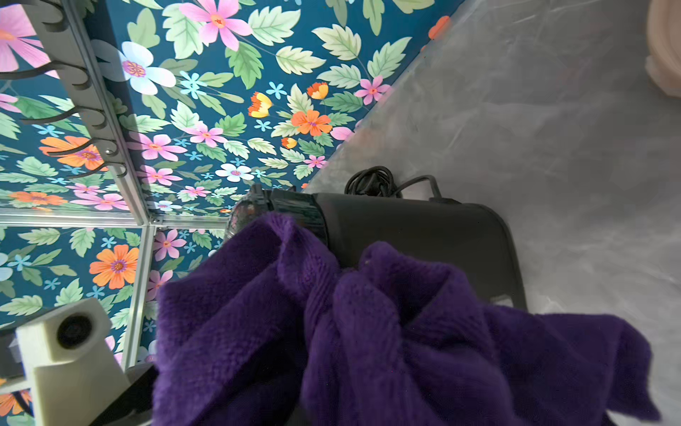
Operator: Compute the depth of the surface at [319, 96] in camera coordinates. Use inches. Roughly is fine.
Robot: 17 inches
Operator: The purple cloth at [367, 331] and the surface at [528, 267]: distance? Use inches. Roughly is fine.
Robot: 9 inches
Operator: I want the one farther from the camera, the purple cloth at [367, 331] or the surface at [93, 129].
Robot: the surface at [93, 129]
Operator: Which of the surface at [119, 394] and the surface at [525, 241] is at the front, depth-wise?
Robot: the surface at [119, 394]
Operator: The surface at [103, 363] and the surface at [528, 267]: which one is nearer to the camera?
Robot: the surface at [103, 363]
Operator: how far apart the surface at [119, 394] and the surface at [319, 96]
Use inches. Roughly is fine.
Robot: 16 inches
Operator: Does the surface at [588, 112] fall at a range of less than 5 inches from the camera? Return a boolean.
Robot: false
